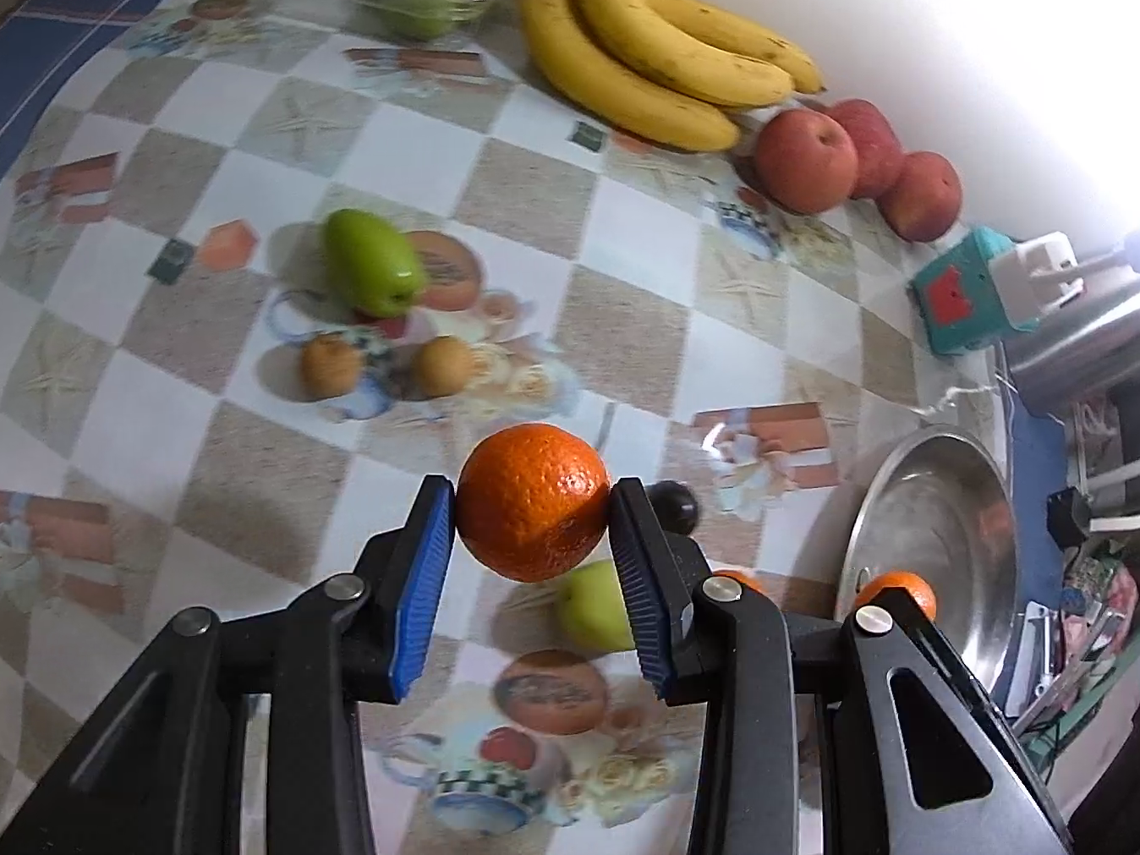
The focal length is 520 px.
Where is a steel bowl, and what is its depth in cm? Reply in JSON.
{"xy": [937, 515], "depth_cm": 26.4}
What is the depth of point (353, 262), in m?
0.204
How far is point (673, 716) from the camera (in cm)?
19.3
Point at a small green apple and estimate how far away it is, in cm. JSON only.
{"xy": [373, 263], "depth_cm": 20.4}
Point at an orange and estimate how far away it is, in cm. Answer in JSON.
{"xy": [533, 491], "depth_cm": 11.2}
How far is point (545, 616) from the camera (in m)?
0.200
